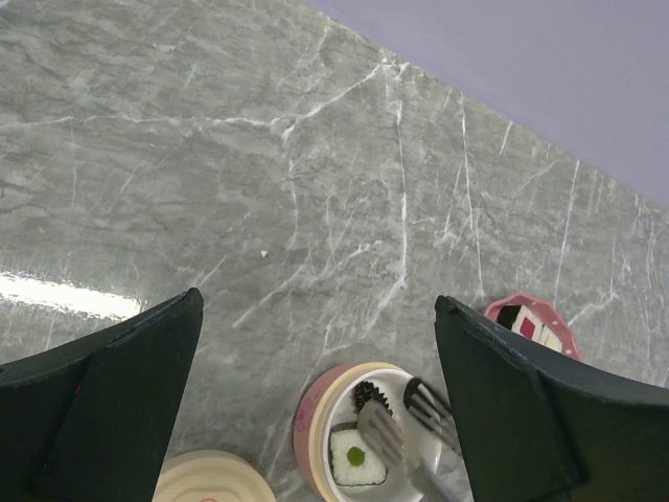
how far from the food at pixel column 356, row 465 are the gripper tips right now Approx. 215 millimeters.
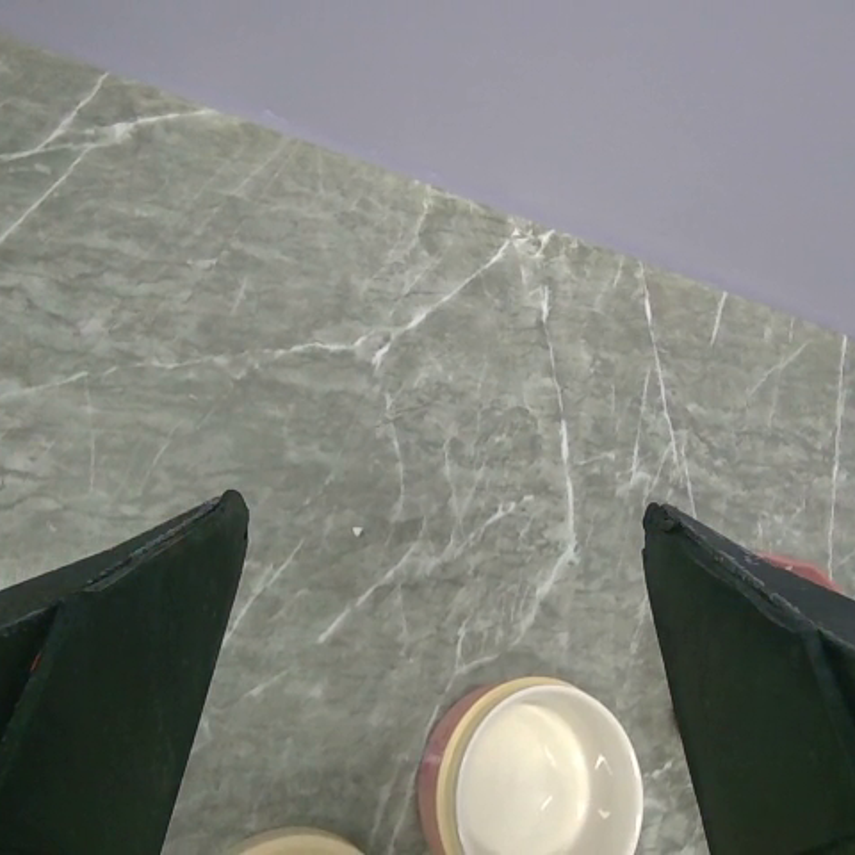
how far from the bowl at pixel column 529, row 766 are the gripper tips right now Approx. 303 millimeters.
